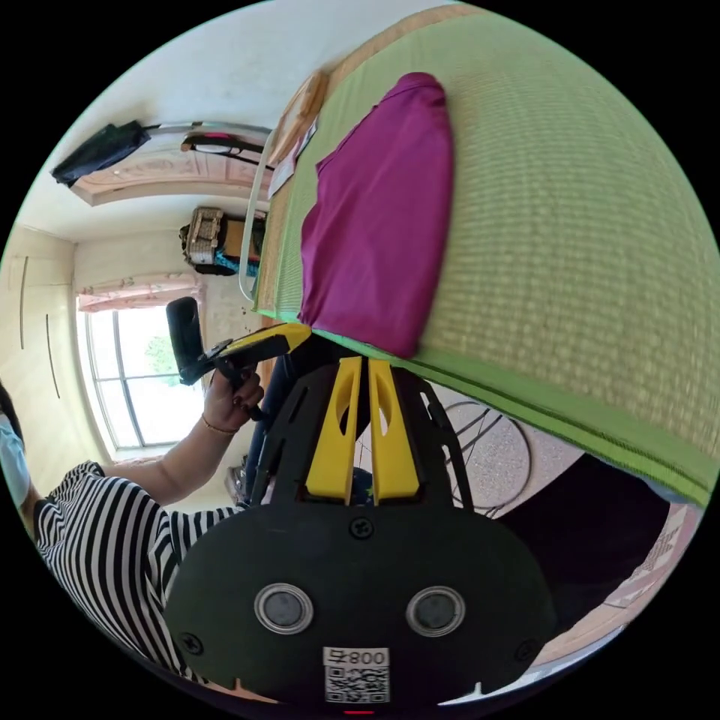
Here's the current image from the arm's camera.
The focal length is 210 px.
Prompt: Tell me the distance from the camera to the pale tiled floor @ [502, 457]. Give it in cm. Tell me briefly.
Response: 58.2 cm from the camera.

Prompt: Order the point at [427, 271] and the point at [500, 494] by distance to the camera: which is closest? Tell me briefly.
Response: The point at [427, 271], by the look of it.

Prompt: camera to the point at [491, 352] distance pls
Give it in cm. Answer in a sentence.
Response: The point at [491, 352] sits about 12.2 cm away.

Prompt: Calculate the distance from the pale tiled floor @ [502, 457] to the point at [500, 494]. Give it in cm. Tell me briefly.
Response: Roughly 14.9 cm in a straight line.

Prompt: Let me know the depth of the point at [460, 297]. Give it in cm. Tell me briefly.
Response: 13.9 cm from the camera.

